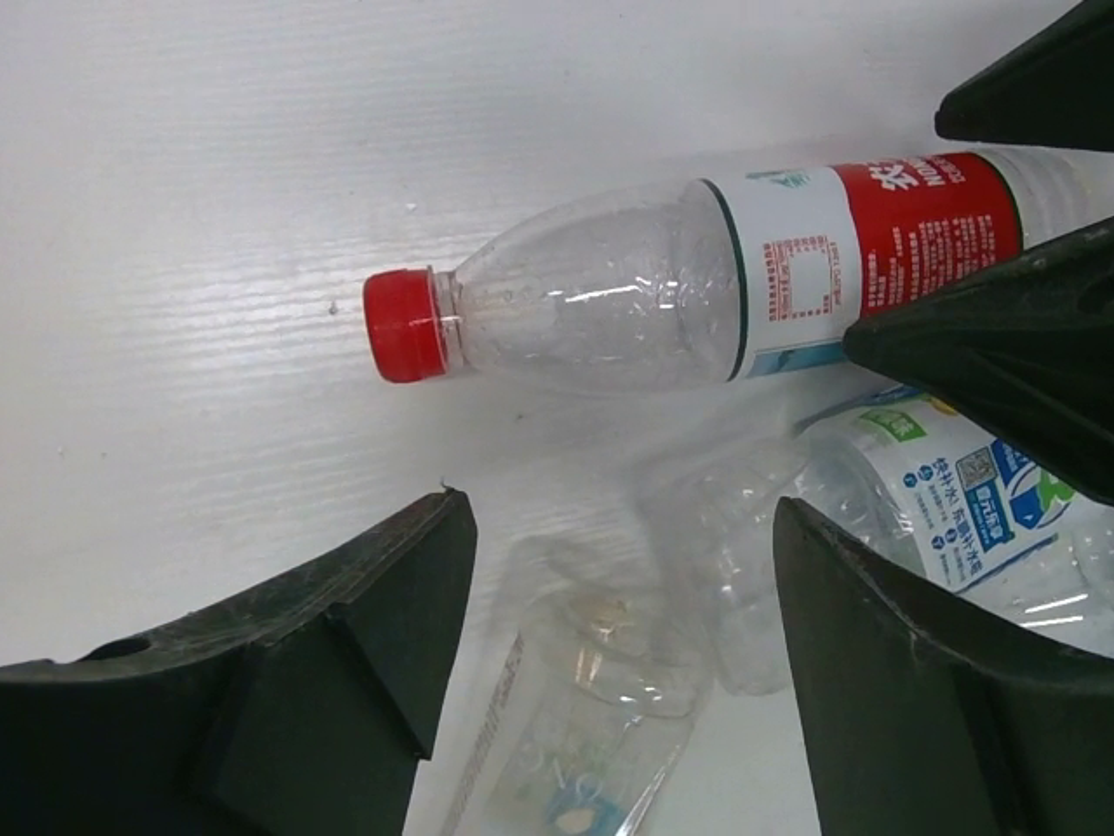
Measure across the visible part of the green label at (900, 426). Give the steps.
Actual size ≈ 1.9 cm
Endpoints: (870, 409), (921, 438)
Apparent size = √((921 - 870)² + (438 - 409)²) = 59 px
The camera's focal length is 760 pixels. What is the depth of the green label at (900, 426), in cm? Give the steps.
Depth = focal length · actual size / apparent size = 760 · 1.9 / 59 = 24.5 cm
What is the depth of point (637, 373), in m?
0.220
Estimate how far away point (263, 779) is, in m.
0.070
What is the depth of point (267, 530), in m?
0.245
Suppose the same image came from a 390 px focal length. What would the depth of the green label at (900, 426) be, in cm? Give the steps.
Depth = focal length · actual size / apparent size = 390 · 1.9 / 59 = 12.6 cm
